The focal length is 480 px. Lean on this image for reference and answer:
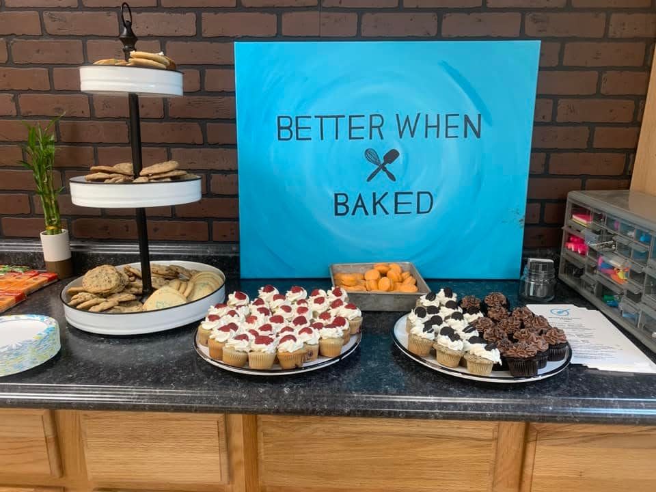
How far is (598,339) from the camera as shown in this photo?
1206mm

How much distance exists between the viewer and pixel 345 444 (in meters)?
1.02

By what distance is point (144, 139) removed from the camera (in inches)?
63.8

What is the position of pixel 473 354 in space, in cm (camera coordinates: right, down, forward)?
(31, 23, 102)

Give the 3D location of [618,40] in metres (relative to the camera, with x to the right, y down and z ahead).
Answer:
(0.92, -0.65, 1.53)

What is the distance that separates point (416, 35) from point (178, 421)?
1313 mm

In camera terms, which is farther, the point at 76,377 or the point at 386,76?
the point at 386,76

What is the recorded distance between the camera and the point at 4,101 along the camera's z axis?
160 cm

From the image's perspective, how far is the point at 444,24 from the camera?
60.1 inches

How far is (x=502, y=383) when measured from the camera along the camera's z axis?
1019mm

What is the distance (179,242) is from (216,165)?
12.1 inches

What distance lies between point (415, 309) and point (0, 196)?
1.49 m

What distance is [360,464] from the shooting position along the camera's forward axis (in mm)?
1029

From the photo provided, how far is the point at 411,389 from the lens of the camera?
1.01 meters

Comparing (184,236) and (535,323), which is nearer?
(535,323)

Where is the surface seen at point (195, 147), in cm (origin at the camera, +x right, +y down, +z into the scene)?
(-45, -33, 163)

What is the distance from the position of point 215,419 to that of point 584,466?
0.78m

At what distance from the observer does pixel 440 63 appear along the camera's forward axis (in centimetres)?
154

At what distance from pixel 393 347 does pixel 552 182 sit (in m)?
0.89

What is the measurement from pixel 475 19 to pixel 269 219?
92 cm

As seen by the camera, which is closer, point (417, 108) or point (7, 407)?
point (7, 407)
